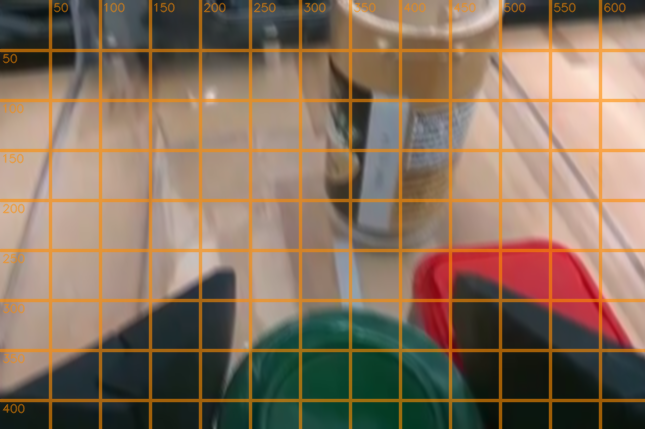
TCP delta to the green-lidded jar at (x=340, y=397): 5 millimetres to the left / 6 millimetres down / 25 millimetres back
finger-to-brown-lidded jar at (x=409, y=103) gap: 91 millimetres
